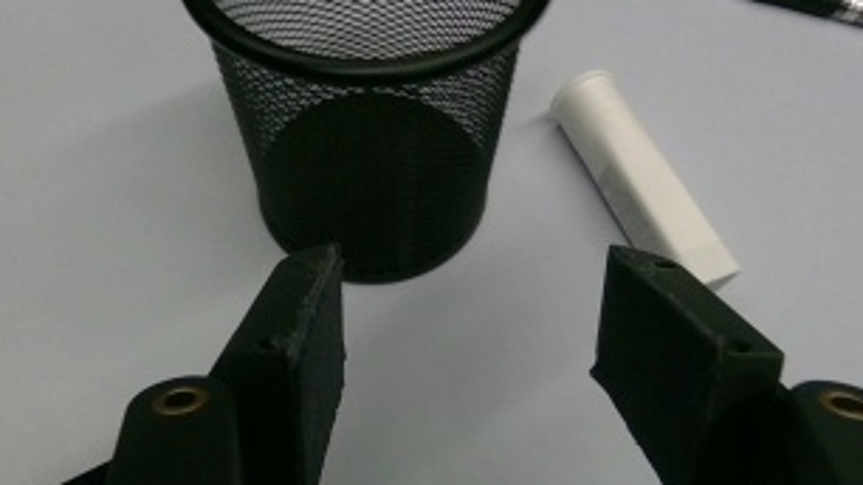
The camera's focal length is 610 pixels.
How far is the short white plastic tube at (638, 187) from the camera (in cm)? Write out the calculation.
Physical size ~ 2.4 cm
Edges: (611, 206), (669, 166)
Size in the image = sqrt((669 - 611)**2 + (206 - 166)**2) = 70 px
Depth = focal length * physical size / size in the image = 610 * 2.4 / 70 = 20.9 cm
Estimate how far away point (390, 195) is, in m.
0.17
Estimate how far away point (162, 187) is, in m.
0.23
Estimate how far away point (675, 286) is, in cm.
8.7
